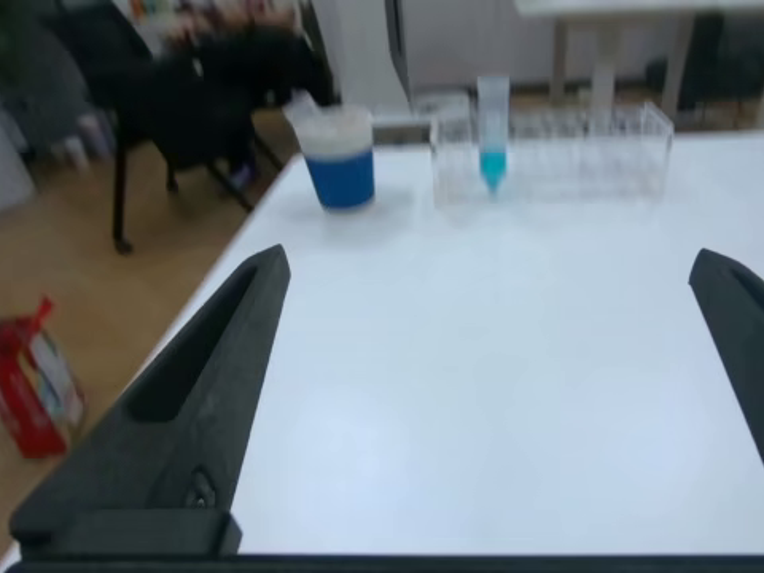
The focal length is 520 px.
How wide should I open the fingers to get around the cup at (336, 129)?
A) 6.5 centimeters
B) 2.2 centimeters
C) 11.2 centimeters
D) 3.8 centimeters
A

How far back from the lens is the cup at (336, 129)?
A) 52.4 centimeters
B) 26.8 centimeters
A

